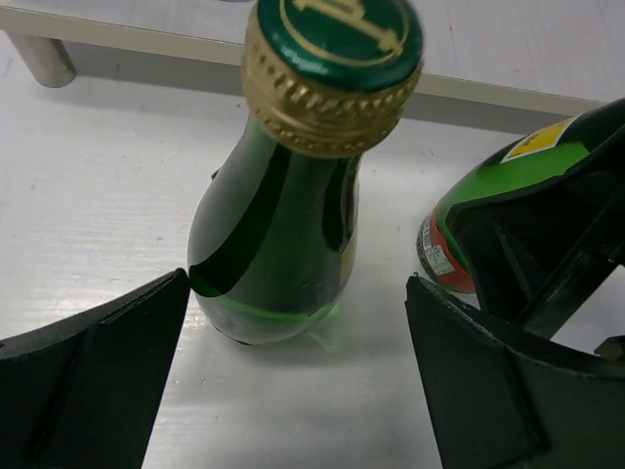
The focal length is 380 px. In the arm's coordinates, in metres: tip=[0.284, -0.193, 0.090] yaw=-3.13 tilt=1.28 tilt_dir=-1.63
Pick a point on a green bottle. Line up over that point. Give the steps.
Green bottle: pixel (330, 70)
Where the gripper would land: (295, 282)
Offset right in the image ~ -0.013 m (measured in the arm's xy plane; from this camera angle, the point appears right of the landing spot)
Offset up in the image ~ 0.010 m
Image right, in the arm's axes = (cos(yaw), sin(yaw)) = (cos(-3.13), sin(-3.13)) = (-1.000, -0.012)
Image up, in the arm's axes = (-sin(yaw), cos(yaw)) = (0.012, -1.000)
Move = offset right * image right + offset up * image up = -0.013 * (-1.000, -0.012) + 0.010 * (0.012, -1.000) = (0.013, -0.010) m
Target = tip + move = (0.284, -0.193) + (0.013, -0.010) = (0.297, -0.203) m
Distance to move = sqrt(0.013**2 + (-0.010)**2) = 0.016 m
Already lined up (within 0.02 m)? 0.016 < 0.02, so yes
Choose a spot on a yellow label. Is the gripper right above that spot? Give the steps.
Yellow label: pixel (543, 139)
Where the gripper would land: (295, 282)
Offset right in the image ~ 0.099 m
Offset up in the image ~ 0.061 m
Image right, in the arm's axes = (cos(yaw), sin(yaw)) = (cos(-3.13), sin(-3.13)) = (-1.000, -0.012)
Image up, in the arm's axes = (-sin(yaw), cos(yaw)) = (0.012, -1.000)
Move = offset right * image right + offset up * image up = 0.099 * (-1.000, -0.012) + 0.061 * (0.012, -1.000) = (-0.098, -0.062) m
Target = tip + move = (0.284, -0.193) + (-0.098, -0.062) = (0.186, -0.255) m
Distance to move = sqrt((-0.098)**2 + (-0.062)**2) = 0.116 m
Lined up (within 0.02 m)? 0.116 >= 0.02, so no
